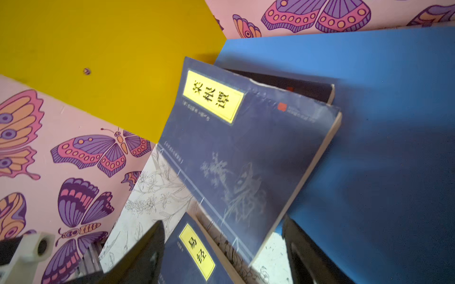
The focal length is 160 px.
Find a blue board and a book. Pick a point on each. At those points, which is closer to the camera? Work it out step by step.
Blue board: at (373, 207), depth ≈ 11.3 cm
Book: at (247, 135), depth ≈ 14.9 cm
Compare the depths: 11.3 < 14.9
Closer: blue board
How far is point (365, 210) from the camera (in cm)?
11.4
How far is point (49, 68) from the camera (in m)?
0.143
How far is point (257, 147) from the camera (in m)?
0.142
